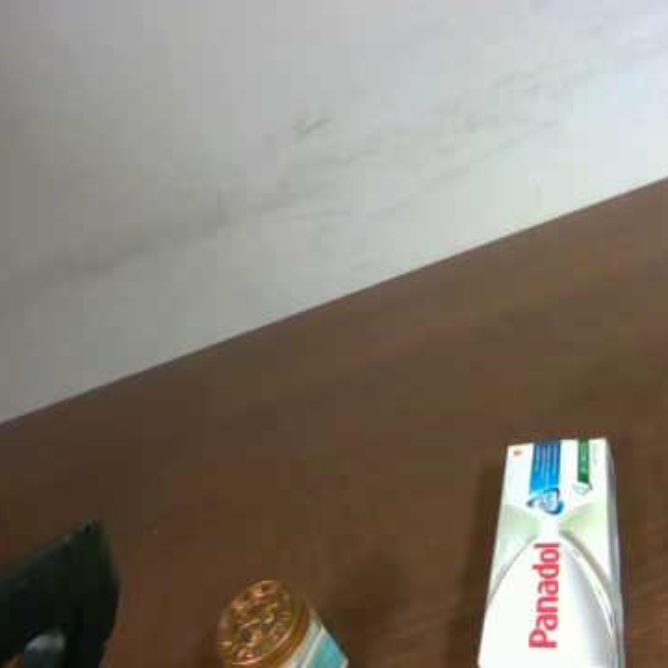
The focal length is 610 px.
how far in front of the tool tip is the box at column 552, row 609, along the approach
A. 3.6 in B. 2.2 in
A
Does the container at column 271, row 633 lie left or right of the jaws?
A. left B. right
A
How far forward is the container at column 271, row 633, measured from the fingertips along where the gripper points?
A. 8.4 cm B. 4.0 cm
A
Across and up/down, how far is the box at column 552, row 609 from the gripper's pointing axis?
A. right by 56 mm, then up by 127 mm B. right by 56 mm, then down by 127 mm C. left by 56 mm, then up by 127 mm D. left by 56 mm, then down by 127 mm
B
